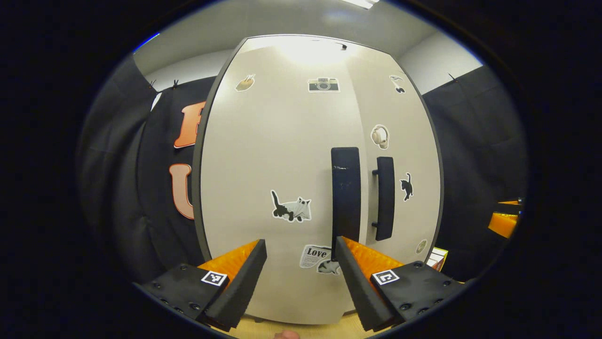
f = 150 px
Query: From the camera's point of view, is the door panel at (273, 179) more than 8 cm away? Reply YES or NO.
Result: YES.
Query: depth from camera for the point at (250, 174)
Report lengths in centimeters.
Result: The point at (250, 174) sits about 19.9 cm away.
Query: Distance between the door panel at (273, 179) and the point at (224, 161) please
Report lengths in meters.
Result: Just about 0.080 m.
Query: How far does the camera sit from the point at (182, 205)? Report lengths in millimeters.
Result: The point at (182, 205) sits about 561 mm away.
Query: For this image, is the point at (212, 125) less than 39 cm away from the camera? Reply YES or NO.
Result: YES.
